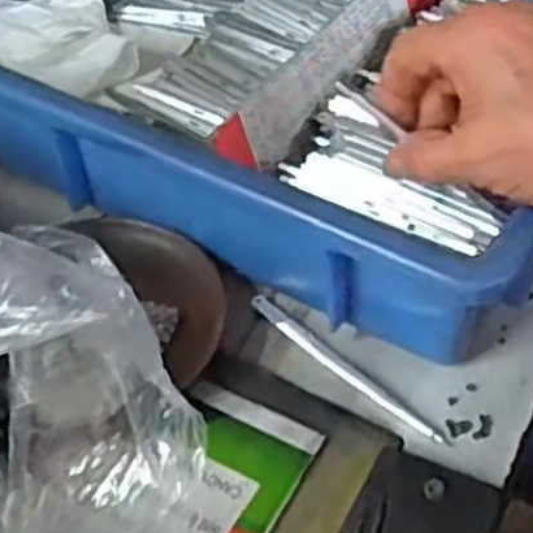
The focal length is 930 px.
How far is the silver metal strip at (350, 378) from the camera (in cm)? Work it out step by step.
Endpoints: (253, 296), (444, 445)
Physical size ~ 10.3 cm
Size in the image = sqrt((444 - 253)**2 + (445 - 296)**2) = 242 px
Depth = focal length * physical size / size in the image = 930 * 10.3 / 242 = 39.6 cm
